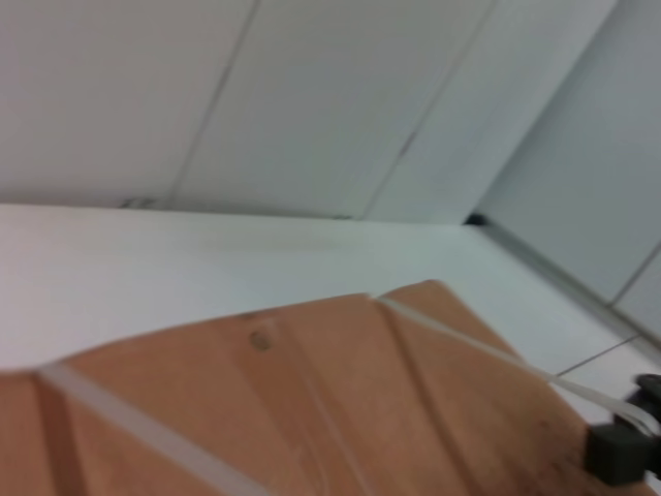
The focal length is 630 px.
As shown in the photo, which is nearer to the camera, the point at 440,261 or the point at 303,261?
the point at 303,261

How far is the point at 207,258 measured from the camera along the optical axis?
76.8 centimetres

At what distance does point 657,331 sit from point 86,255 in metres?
1.071

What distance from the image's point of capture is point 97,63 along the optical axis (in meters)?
0.649

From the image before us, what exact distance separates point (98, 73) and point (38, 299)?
0.245 m

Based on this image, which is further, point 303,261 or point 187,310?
point 303,261

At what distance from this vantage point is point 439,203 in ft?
4.283

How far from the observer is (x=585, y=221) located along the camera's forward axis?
1.324 meters

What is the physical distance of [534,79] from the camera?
48.74 inches

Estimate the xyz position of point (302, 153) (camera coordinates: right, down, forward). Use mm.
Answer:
(-32, -145, 934)

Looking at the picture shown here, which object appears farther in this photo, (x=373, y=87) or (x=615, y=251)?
(x=615, y=251)

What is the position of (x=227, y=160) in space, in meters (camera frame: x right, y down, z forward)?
(-0.130, -0.122, 0.851)

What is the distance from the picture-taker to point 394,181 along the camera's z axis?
114.1 centimetres

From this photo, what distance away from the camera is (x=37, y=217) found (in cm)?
67.2

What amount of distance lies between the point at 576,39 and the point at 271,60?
754 millimetres

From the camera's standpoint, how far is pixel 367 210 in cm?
114.3

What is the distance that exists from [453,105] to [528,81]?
0.716 ft

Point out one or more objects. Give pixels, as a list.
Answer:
- box (310, 413)
